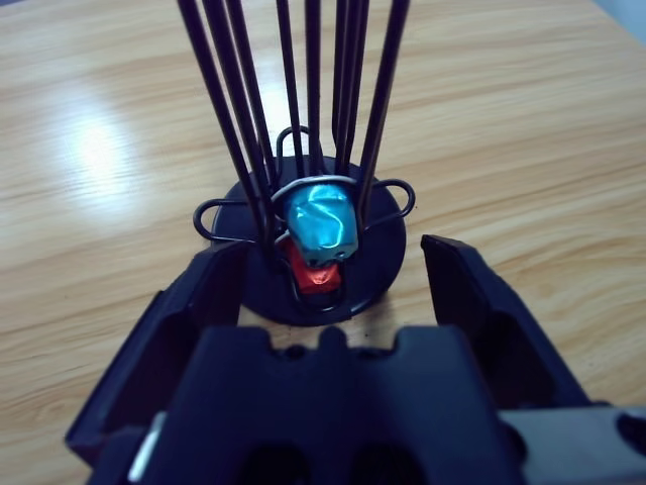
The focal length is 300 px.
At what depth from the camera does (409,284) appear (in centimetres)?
16.5

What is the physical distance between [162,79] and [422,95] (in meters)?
0.20

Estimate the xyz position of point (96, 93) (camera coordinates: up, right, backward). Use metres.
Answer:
(0.122, -0.175, -0.219)

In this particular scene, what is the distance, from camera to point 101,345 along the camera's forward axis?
143mm

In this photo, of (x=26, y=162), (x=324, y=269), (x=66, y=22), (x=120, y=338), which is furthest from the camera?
(x=66, y=22)

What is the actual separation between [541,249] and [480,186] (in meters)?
0.05

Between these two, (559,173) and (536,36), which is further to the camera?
(536,36)

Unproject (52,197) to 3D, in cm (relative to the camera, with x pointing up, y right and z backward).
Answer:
(3.6, -16.9, -17.8)

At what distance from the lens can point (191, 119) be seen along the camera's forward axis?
0.21m

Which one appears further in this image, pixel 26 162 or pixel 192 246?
pixel 26 162

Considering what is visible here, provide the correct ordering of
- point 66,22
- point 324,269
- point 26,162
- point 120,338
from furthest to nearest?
point 66,22 > point 26,162 > point 120,338 > point 324,269

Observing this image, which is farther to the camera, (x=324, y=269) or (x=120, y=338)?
(x=120, y=338)

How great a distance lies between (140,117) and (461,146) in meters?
0.23

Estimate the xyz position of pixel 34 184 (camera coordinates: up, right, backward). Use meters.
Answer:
(0.045, -0.185, -0.182)

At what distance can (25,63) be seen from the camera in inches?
9.22

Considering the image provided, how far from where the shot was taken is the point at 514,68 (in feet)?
0.85

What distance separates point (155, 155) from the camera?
0.20 m

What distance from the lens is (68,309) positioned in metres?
0.15

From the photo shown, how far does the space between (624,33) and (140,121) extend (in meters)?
0.49

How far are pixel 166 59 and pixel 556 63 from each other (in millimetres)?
341

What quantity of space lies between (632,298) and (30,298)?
1.082 ft

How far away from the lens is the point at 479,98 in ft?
0.78

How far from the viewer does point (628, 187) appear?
20.6cm
